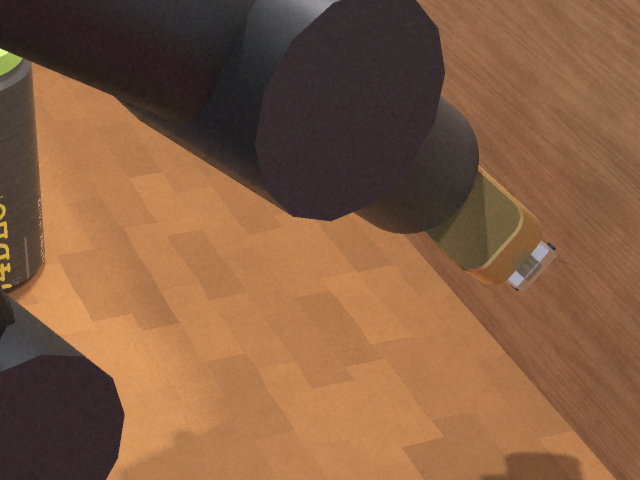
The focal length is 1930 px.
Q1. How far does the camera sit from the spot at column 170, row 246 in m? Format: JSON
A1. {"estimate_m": 1.188}

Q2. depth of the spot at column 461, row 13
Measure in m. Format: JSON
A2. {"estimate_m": 1.065}

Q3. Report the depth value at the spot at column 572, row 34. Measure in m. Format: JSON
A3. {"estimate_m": 0.949}

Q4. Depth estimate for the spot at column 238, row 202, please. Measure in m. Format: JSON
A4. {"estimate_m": 1.236}

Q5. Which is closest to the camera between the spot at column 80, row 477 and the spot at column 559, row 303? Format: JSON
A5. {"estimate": "spot at column 80, row 477"}

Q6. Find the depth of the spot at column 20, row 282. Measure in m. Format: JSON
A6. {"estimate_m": 1.139}

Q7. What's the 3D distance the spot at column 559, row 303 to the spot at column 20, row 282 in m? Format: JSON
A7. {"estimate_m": 0.326}

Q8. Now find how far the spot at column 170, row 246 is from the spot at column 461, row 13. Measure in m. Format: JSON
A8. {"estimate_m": 0.246}

